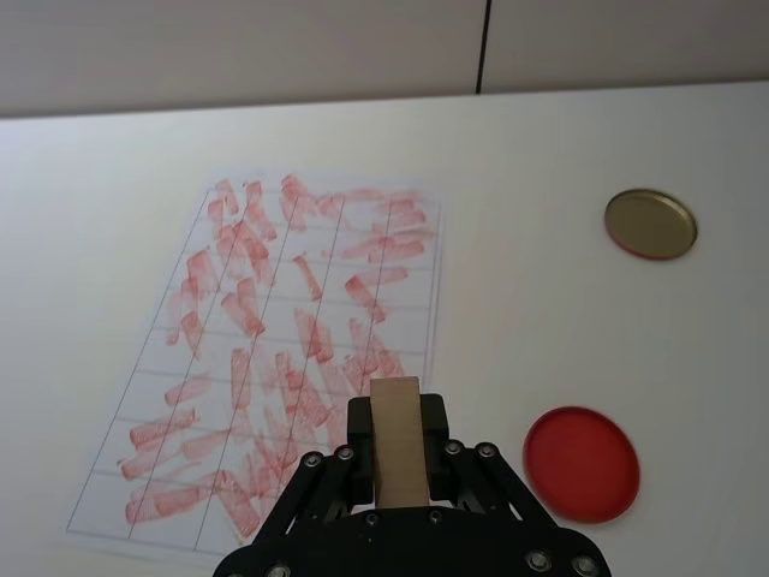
**Question:** Measure how far the stamp at (x=395, y=442) and the flat red dish at (x=583, y=462) are from each other. Reply in plain English.
**Answer:** The distance from the stamp to the flat red dish is 173 millimeters.

**Question:** Any idea how wide the brass-coloured disc is? Reply in plain English.
**Answer:** The brass-coloured disc is roughly 67 millimeters across.

**Question:** Tell me the distance from the viewpoint to the brass-coloured disc. Reply in plain English.
**Answer:** The depth of the brass-coloured disc is 359 millimeters.

**Question:** Which of the flat red dish and the stamp is at the front, depth-wise? Reply in plain English.
**Answer:** The nearer to the camera, of the flat red dish and the stamp, is the stamp.

